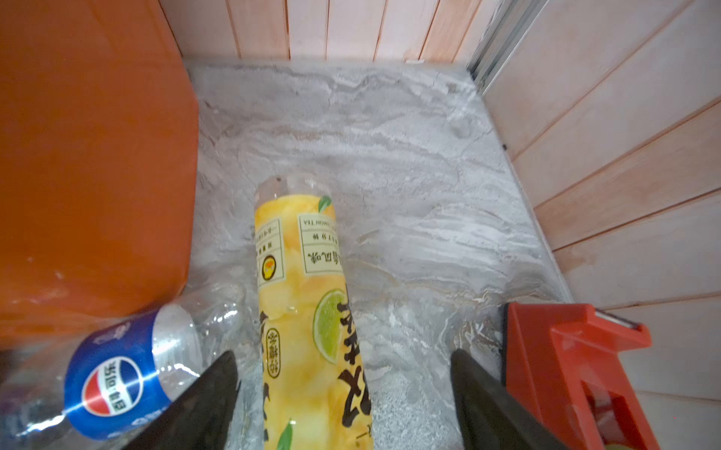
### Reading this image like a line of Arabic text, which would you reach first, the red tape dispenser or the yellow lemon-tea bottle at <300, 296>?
the red tape dispenser

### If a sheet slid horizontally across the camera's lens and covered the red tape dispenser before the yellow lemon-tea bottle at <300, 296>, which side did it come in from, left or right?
right

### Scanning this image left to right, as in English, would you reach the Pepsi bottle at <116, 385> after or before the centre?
before

